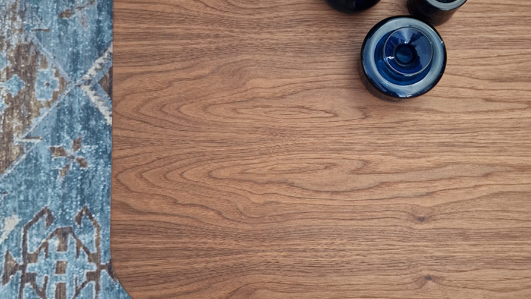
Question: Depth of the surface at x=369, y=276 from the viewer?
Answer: Somewhere near 1.23 m.

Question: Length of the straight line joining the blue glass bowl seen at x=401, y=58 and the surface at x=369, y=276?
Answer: I get 0.34 m.

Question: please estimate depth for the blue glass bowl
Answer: I'd say 1.21 m.

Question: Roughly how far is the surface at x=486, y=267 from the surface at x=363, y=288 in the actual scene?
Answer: Looks like 0.20 m.

